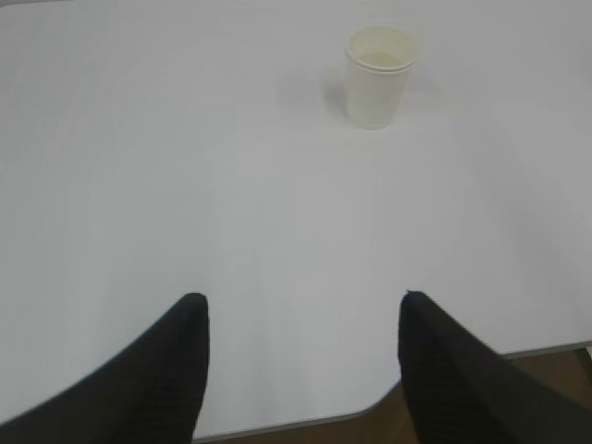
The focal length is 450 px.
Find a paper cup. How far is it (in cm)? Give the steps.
Pixel: (381, 51)
Endpoints: (380, 26), (380, 128)
Size in the image = 128 - 26 = 102 px
Real size: about 10.1 cm
Distance from the camera = focal length * real size / size in the image = 450 * 10.1 / 102 = 44.6 cm
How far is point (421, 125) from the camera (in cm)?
49.2
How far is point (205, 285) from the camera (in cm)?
37.3
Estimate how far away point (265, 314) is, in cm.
35.7
